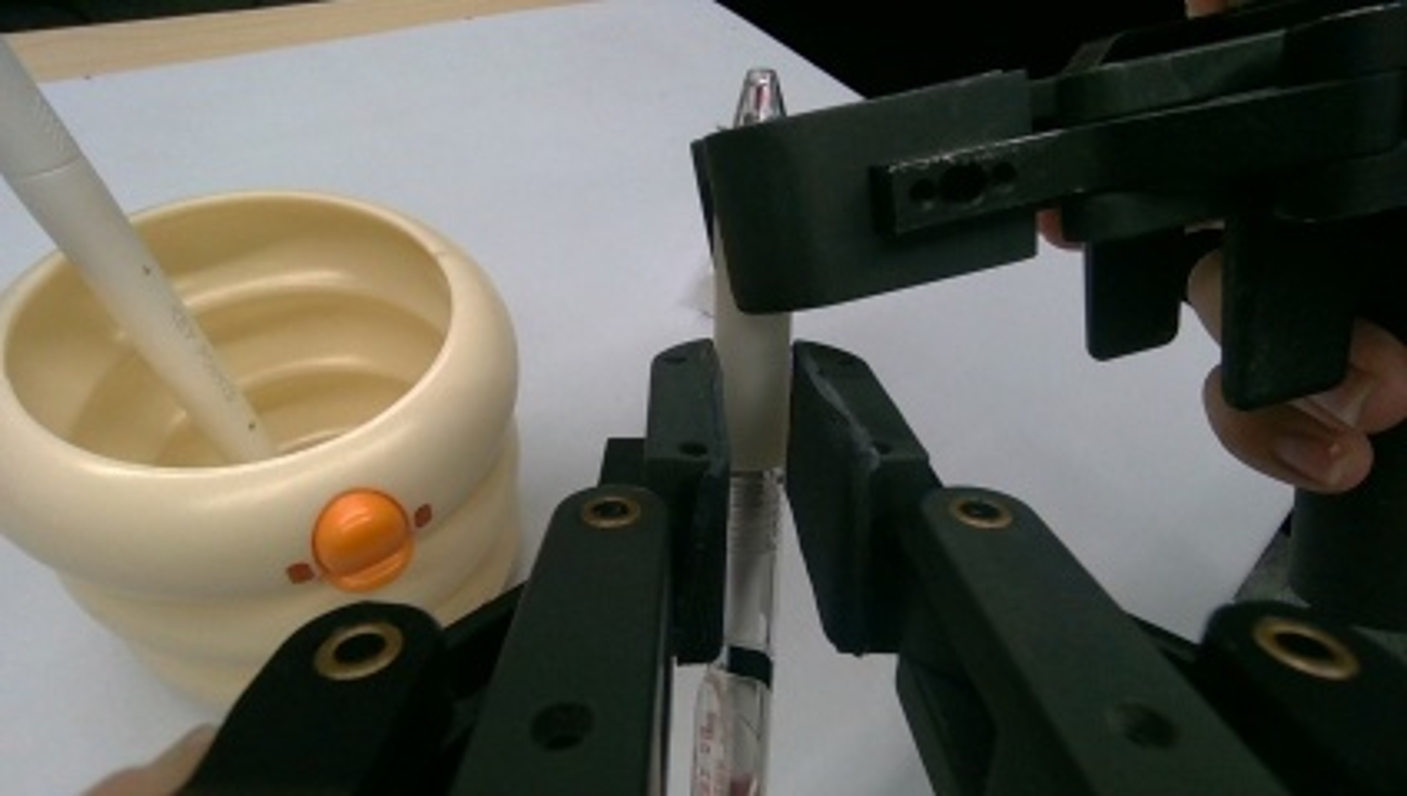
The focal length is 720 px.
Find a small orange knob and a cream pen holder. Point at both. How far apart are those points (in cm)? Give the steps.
Small orange knob: at (363, 538), depth ~ 12.5 cm
Cream pen holder: at (204, 552), depth ~ 11.8 cm
Gap across the image ~ 2.3 cm
Depth gap = 12.5 - 11.8 = 0.7 cm
Distance = sqrt(gap across the image**2 + depth gap**2) = sqrt(2.3**2 + 0.7**2) = 2.4 cm
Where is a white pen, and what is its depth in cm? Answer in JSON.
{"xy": [51, 174], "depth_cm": 12.7}
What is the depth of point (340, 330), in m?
0.192
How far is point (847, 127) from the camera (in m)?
0.083
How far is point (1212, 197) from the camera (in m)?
0.085
